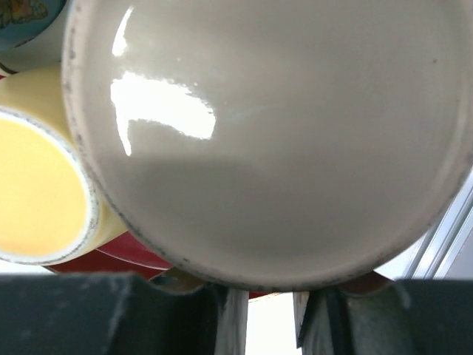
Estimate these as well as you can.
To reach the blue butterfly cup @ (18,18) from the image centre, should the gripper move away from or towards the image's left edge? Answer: Towards
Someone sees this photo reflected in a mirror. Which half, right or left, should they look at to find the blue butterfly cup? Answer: Right
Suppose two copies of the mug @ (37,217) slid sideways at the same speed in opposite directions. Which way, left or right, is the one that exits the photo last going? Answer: Right
